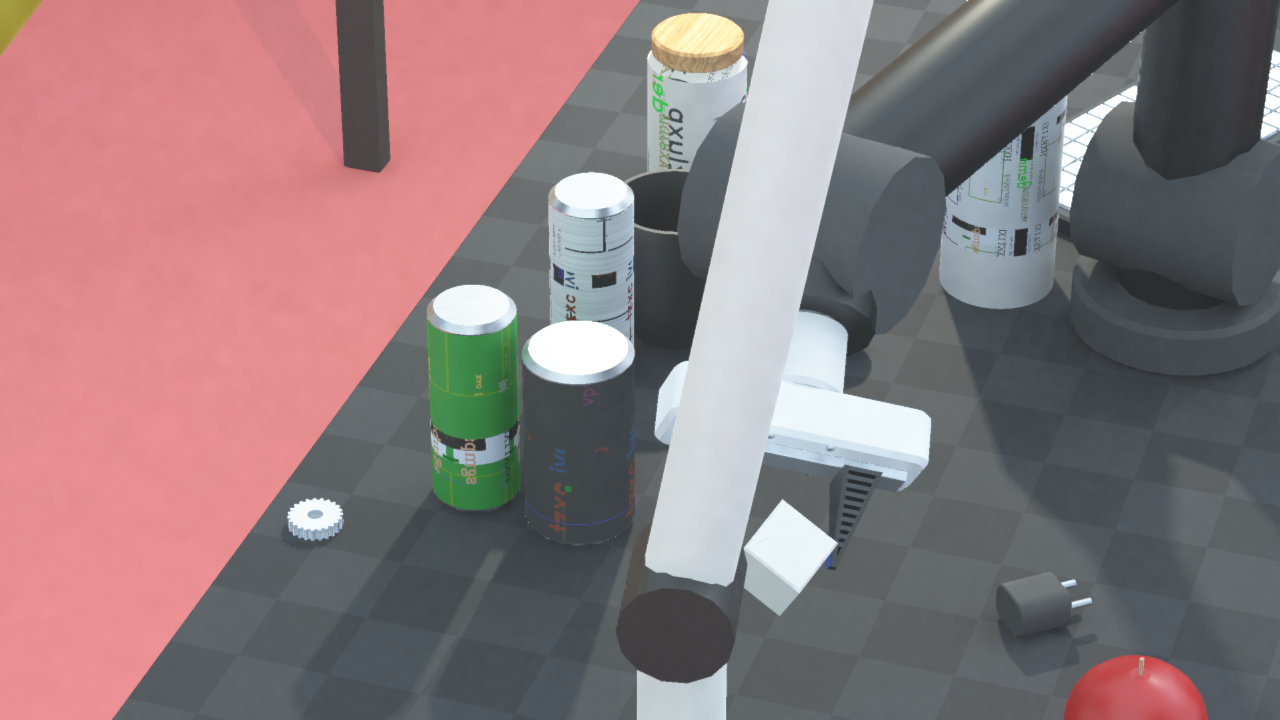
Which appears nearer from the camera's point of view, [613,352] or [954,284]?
[613,352]

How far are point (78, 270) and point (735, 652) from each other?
2.29m

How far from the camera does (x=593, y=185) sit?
7.215 feet

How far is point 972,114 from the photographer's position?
2.00 meters

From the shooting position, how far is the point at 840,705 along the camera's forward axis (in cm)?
198.1

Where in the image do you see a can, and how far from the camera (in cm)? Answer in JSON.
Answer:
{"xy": [579, 432], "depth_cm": 205.8}

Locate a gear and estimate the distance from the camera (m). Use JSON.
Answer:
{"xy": [315, 519], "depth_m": 2.117}

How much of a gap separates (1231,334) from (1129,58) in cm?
43.0

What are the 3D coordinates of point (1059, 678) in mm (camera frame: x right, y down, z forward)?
(237, 180, 2001)

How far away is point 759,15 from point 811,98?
1.14 m

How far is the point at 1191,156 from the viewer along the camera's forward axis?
86.89 inches

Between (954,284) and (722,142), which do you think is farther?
(954,284)

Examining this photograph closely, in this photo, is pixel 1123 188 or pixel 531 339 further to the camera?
pixel 1123 188

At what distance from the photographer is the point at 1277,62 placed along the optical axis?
101.63 inches

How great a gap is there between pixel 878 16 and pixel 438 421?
71.1cm

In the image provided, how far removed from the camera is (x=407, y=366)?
7.453ft

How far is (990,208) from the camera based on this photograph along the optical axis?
2290 mm

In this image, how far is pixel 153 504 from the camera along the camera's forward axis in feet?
12.38

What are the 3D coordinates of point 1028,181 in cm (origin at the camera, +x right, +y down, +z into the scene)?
(25.0, -11.5, 228.0)
